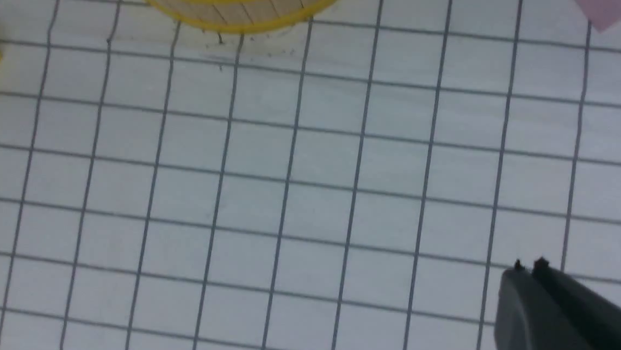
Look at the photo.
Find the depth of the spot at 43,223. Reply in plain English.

From the lens, the spot at 43,223 is about 37.5 cm away.

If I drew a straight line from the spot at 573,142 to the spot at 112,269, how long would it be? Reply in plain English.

The distance of the spot at 573,142 from the spot at 112,269 is about 33.4 cm.

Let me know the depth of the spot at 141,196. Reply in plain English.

The estimated depth of the spot at 141,196 from the camera is 36.5 cm.

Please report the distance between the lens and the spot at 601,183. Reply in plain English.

The depth of the spot at 601,183 is 31.9 cm.

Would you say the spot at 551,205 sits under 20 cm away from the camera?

no

